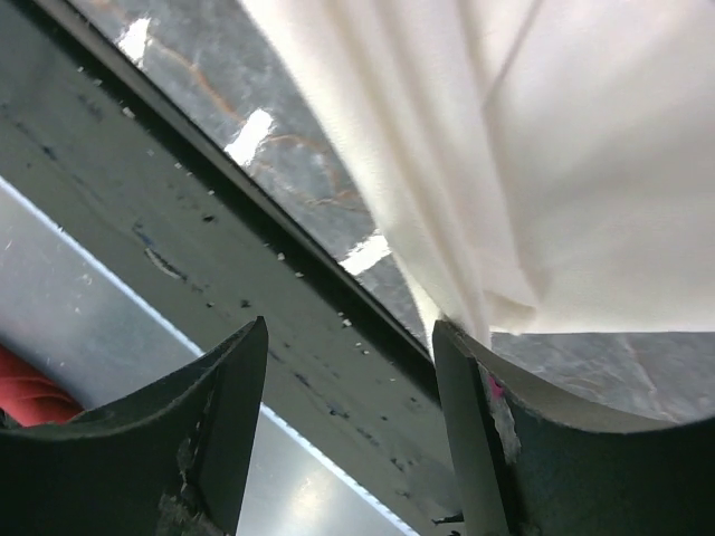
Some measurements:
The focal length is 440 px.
Q: Estimate how far from the lens the dark rail seen at (168, 212) is. Use cm. A rough figure will do. Don't use digits.
A: twenty-one centimetres
Q: Point (635, 68) is how far from the camera? Use cm. A rough figure will do. Don't use digits.
A: eleven centimetres
Q: How far from the dark rail seen at (168, 212) is point (545, 97)? Use cm. A rough figure will do. Don't use digits.
A: seventeen centimetres
Q: Which sits closer to the camera, point (587, 344) or point (504, 24), in this frame?
A: point (504, 24)
Q: Check whether the distance from the camera to point (545, 97) exceeds 9 centimetres.
A: yes
Q: Which is further off, point (603, 343) or point (295, 374)?
A: point (295, 374)
Q: Give me the range from the camera to point (298, 373). Use cm. A rough figure will do. Don't use digits.
A: twenty-five centimetres
